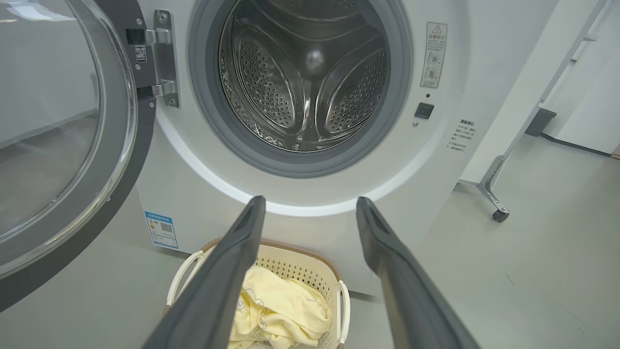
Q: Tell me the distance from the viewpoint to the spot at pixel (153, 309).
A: 47.8 centimetres
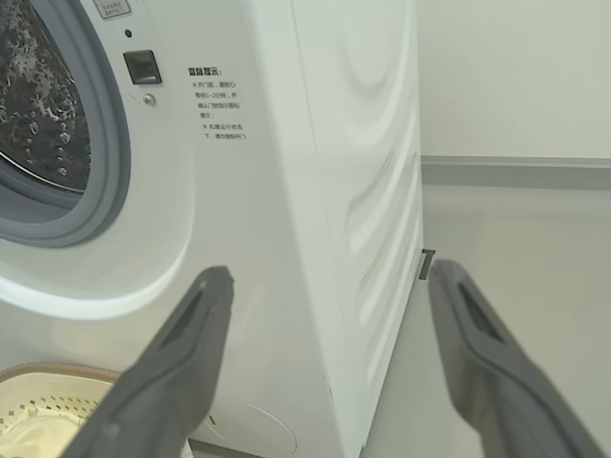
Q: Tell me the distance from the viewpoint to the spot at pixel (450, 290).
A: 10.0 centimetres
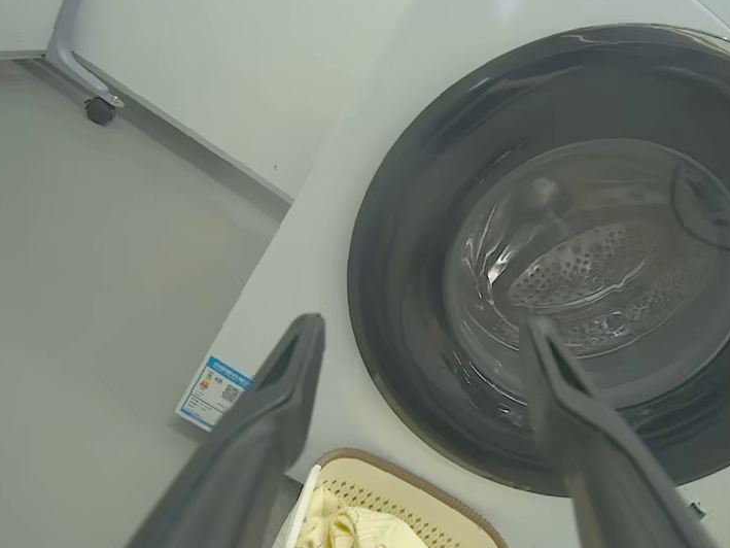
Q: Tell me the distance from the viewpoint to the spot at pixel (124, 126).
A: 124.8 centimetres
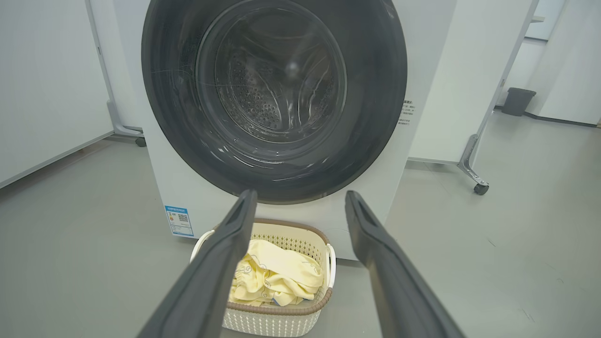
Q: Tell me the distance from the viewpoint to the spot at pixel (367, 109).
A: 40.8 centimetres
